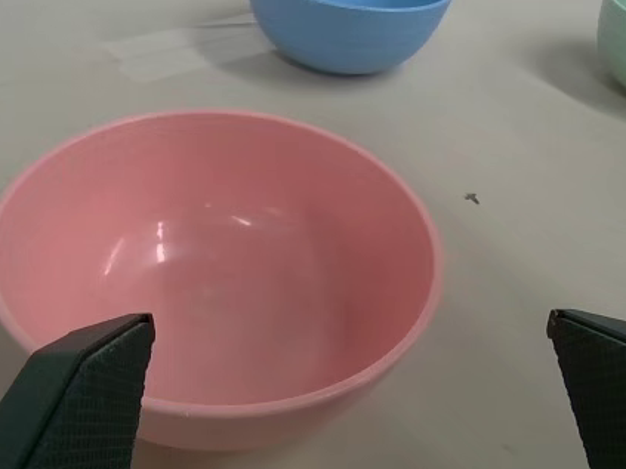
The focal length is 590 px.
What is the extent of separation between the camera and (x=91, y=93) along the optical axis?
32.9 centimetres

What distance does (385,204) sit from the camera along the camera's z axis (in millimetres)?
211

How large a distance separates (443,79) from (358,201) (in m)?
0.204

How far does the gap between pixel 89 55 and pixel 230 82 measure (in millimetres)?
90

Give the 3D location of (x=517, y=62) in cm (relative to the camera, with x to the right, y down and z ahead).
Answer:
(14.5, -12.2, 42.8)

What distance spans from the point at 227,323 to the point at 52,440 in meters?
0.149

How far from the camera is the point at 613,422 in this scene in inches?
3.22

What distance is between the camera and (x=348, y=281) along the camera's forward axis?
0.722 ft

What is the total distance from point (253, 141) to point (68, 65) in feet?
0.596

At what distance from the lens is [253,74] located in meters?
0.365

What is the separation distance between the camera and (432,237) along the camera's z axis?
0.613 feet

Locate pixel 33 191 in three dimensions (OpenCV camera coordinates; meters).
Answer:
(-0.090, -0.014, 0.186)

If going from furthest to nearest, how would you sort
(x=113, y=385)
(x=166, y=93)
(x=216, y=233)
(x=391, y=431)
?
(x=166, y=93) > (x=216, y=233) > (x=391, y=431) > (x=113, y=385)

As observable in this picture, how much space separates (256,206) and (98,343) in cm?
16.3

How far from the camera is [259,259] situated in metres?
0.231

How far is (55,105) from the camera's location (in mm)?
316

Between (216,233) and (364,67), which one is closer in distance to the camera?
(216,233)

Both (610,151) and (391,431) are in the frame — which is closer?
(391,431)

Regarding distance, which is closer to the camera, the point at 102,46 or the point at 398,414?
the point at 398,414

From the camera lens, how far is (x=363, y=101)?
1.162 feet

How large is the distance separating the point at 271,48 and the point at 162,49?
0.071 meters

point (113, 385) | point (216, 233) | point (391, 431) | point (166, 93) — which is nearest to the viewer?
point (113, 385)

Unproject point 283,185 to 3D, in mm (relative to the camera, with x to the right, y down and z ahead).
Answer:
(-12, -19, 236)
